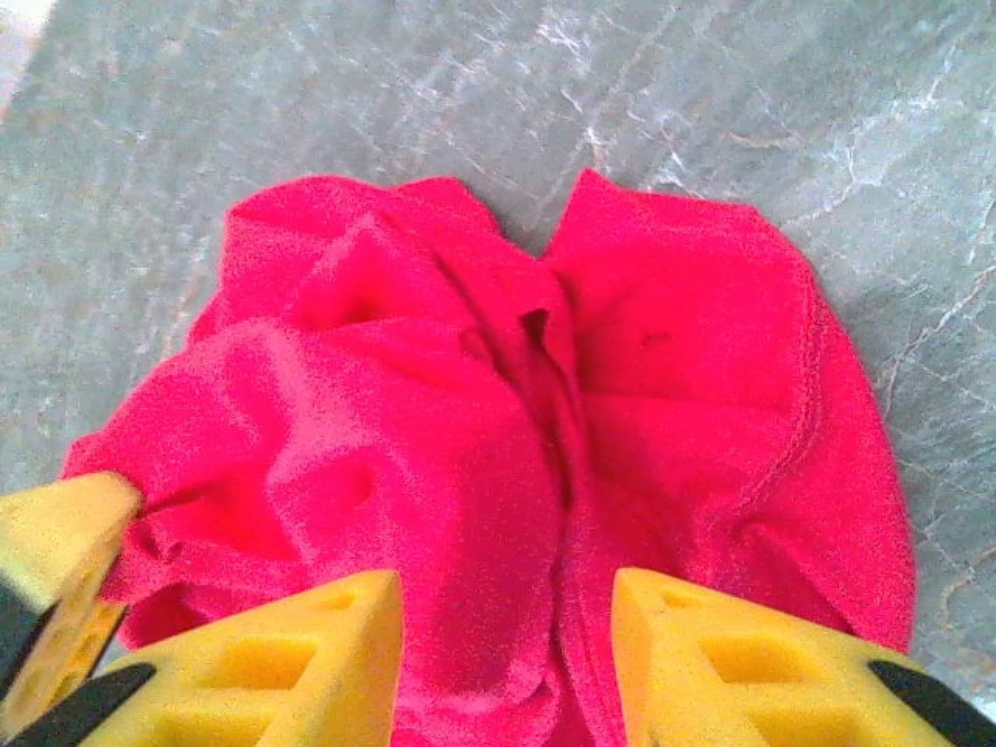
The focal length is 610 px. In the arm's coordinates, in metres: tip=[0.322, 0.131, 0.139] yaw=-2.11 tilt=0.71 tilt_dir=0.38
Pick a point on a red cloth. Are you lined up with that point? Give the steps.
Red cloth: at (424, 400)
Spot straight below the gripper: (687, 483)
Offset right in the image ≈ -0.045 m
Offset up in the image ≈ 0.025 m
Image right, in the arm's axes = (cos(yaw), sin(yaw)) = (cos(-2.11), sin(-2.11)) = (-0.513, -0.858)
Image up, in the arm's axes = (-sin(yaw), cos(yaw)) = (0.858, -0.513)
Move = offset right × image right + offset up × image up = -0.045 × (-0.513, -0.858) + 0.025 × (0.858, -0.513) = (0.045, 0.026) m
New position = tip + move = (0.322, 0.131) + (0.045, 0.026) = (0.367, 0.157) m
Distance to move = √(0.045² + 0.026²) = 0.052 m
Lined up (within 0.02 m)? 0.052 ≥ 0.02, so no
